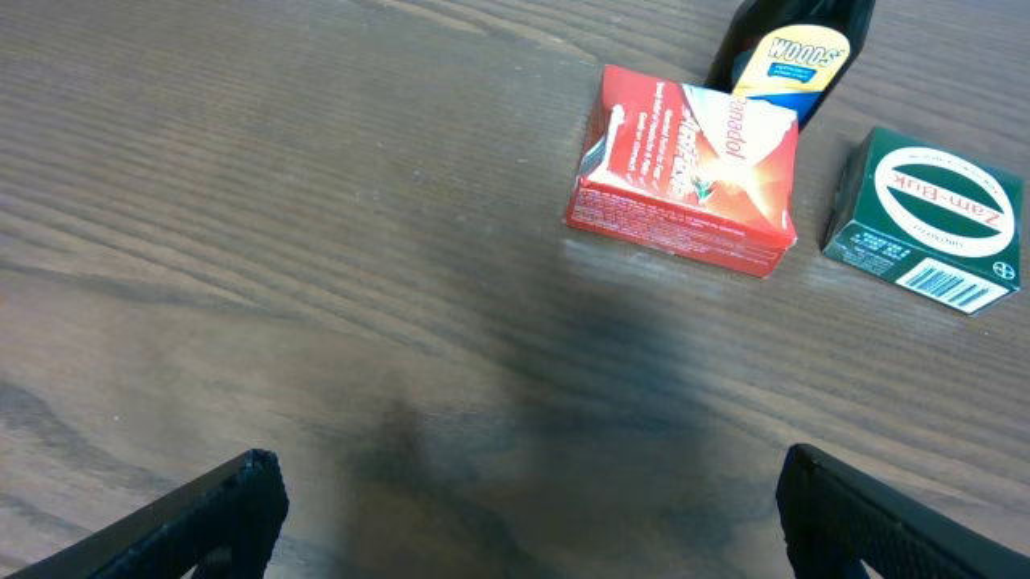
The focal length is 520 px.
Gust hitting the dark green Zam-Buk box seen at 924,222 on its outward-facing side: would it move right or left in the photo? Return JSON. Answer: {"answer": "left"}
If the frame stays fixed, which way must the picture move to put the dark green Zam-Buk box seen at 924,222 in the centre, right or left? Return JSON. Answer: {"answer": "left"}
